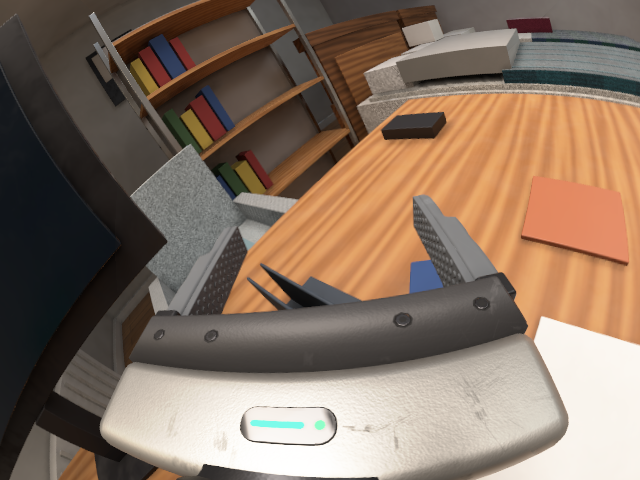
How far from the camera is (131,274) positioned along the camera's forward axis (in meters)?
0.245

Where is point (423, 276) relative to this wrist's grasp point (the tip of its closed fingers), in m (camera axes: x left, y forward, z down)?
(-0.106, 0.107, 0.047)

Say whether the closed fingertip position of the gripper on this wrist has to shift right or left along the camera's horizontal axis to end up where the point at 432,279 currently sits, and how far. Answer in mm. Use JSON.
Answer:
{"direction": "right", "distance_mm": 114}

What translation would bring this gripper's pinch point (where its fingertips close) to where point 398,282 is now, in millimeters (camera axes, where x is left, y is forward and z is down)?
(-91, 147, 60)

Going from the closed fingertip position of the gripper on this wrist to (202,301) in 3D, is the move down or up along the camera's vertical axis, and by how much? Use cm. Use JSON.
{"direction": "down", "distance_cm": 3.6}

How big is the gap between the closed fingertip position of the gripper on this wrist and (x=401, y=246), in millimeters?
215

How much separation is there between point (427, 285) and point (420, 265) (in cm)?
2.9

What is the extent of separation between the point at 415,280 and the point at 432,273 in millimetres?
20

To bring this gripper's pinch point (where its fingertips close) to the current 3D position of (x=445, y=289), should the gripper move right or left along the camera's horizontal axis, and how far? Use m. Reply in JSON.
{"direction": "right", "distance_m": 0.030}

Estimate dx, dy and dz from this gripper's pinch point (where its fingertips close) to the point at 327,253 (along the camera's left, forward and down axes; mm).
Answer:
(-9, 246, 29)

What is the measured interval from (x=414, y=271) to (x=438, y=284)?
0.109 ft

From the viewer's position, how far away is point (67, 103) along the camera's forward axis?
1.494 metres

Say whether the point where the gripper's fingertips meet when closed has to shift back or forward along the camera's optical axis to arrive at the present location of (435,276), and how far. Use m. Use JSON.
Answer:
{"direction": "forward", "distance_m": 0.099}

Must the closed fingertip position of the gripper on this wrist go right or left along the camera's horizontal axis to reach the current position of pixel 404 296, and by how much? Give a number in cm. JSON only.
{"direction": "right", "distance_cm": 1.9}

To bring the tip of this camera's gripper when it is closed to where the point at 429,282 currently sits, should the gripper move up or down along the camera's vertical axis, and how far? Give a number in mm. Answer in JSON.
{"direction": "down", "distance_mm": 52}

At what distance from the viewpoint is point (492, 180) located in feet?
1.106

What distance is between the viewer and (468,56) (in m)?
0.916

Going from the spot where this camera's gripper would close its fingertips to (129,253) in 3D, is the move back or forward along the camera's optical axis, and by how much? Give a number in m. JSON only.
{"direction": "forward", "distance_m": 0.088}

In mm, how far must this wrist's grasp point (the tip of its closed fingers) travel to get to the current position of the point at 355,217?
286

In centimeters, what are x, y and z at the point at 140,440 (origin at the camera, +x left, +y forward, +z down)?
(4.1, 3.7, 4.5)
